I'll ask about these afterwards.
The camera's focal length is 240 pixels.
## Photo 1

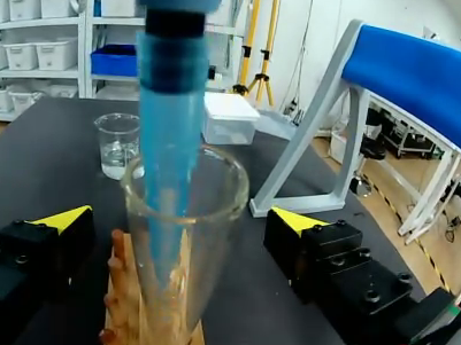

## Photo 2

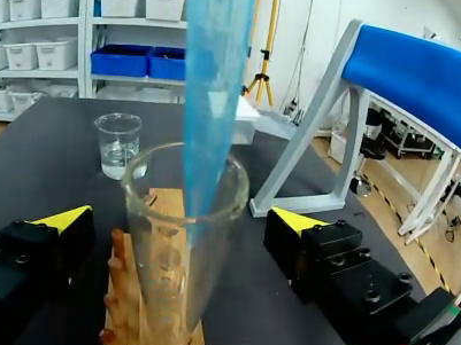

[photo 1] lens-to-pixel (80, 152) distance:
35.5 cm
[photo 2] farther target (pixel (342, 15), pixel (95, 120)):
pixel (342, 15)
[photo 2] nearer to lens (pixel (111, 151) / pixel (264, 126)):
pixel (111, 151)
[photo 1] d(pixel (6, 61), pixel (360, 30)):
238.4 cm
